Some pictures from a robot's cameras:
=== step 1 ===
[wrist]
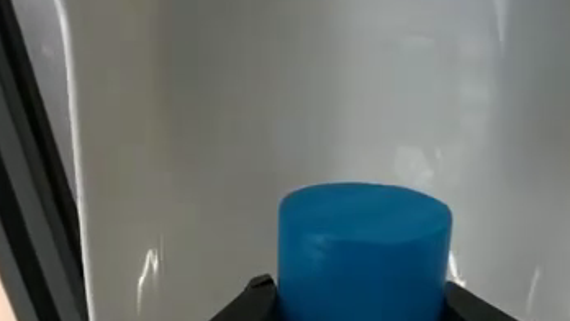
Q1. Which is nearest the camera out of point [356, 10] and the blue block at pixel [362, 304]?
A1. the blue block at pixel [362, 304]

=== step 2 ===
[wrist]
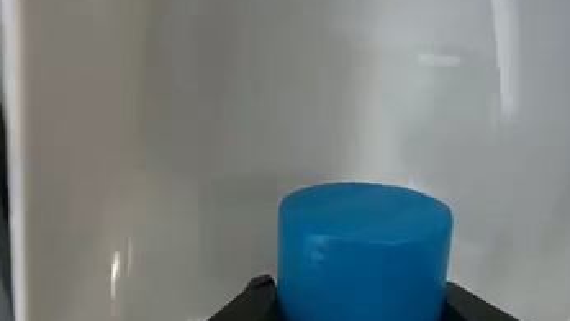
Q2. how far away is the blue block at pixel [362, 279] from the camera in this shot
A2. 8.4 cm

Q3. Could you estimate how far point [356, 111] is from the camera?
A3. 13.4 cm

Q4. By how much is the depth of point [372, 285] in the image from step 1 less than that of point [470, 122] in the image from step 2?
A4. 5.2 cm

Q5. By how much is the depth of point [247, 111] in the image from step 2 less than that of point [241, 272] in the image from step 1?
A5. 4.0 cm

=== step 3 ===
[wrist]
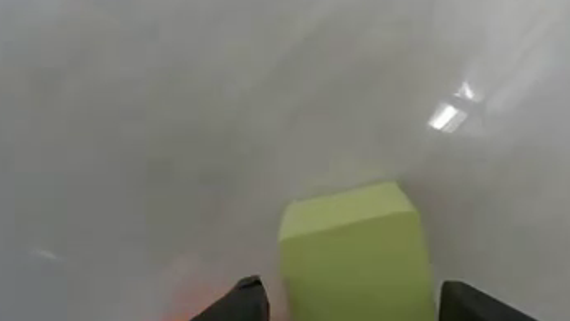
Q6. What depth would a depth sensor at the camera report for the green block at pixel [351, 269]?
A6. 9.9 cm

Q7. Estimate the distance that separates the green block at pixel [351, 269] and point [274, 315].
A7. 4.9 cm

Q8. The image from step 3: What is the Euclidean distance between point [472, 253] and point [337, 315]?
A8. 5.3 cm

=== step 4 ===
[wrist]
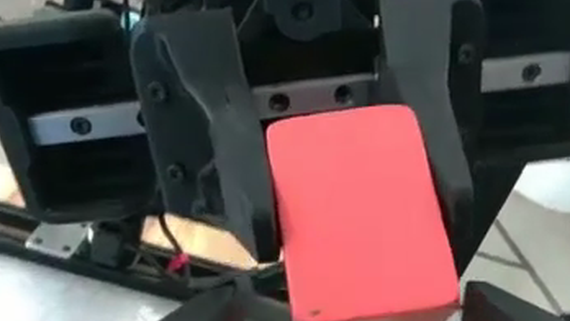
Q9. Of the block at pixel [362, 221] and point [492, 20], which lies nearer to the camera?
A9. the block at pixel [362, 221]

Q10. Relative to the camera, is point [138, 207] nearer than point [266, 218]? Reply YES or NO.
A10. NO

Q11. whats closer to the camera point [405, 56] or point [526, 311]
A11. point [526, 311]

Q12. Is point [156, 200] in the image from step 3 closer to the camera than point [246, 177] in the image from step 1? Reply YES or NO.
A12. YES

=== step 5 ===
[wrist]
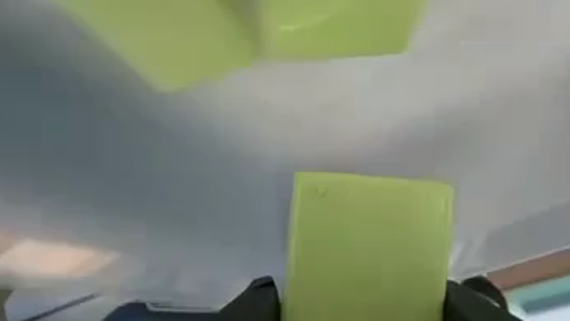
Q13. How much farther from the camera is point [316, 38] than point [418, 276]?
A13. 2.8 cm

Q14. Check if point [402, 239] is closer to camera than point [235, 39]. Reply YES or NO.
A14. YES

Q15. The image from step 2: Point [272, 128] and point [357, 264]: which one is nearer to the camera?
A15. point [357, 264]

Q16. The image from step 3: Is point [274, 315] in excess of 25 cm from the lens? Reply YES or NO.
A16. NO

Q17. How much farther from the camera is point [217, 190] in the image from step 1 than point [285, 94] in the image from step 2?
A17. 3.2 cm

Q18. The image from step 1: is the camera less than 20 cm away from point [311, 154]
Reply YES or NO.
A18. YES

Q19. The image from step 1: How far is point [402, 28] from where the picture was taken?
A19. 15.3 cm

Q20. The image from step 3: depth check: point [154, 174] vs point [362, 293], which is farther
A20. point [154, 174]

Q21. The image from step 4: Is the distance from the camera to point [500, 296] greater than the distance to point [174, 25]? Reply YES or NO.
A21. NO

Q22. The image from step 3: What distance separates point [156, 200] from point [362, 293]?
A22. 6.5 cm

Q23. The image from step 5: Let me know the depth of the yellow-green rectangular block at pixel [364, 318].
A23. 8.5 cm

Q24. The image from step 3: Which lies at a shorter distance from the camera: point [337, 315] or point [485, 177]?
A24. point [337, 315]

